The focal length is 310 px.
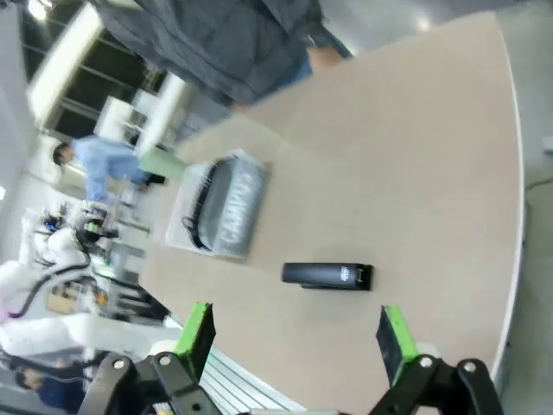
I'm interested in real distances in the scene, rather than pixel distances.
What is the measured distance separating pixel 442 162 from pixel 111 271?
8.280 feet

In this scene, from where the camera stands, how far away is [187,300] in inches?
29.30

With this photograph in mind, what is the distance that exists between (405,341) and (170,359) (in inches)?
3.29

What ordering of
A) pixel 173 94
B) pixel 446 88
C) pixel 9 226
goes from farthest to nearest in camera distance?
pixel 9 226, pixel 173 94, pixel 446 88

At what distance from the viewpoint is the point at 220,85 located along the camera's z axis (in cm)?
78.8

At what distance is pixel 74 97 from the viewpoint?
4.392 meters

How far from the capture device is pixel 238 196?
1.938 feet

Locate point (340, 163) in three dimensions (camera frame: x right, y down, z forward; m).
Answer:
(0.100, -0.076, 0.478)

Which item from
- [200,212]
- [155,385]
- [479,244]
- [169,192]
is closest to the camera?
[155,385]

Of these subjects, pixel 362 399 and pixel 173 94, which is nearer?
pixel 362 399

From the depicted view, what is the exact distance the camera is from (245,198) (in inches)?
23.66

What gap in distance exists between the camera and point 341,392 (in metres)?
0.348

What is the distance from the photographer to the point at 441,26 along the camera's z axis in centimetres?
38.4

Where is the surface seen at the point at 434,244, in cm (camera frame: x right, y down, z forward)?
(17.8, 3.6, 32.0)

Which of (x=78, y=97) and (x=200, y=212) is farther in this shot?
(x=78, y=97)

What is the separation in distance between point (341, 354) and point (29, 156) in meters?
5.892

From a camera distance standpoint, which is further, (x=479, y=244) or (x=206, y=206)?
(x=206, y=206)

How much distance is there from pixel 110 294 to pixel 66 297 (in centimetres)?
126.1

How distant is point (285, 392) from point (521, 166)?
43.3 centimetres

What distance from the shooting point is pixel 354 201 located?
1.418ft

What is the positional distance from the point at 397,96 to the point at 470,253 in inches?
10.26

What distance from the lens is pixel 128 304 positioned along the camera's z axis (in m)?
2.332

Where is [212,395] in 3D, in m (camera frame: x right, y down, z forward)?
(-0.186, 0.530, 0.785)
